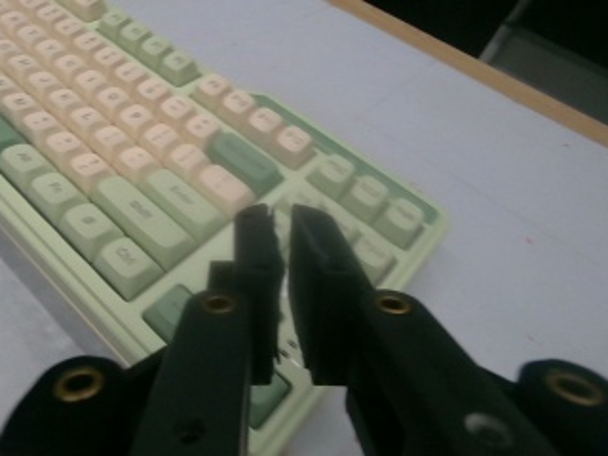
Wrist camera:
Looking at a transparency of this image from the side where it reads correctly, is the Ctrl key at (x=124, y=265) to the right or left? Left
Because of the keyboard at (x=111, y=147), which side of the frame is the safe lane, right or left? Right
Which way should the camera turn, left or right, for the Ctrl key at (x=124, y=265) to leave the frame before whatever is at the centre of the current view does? Right
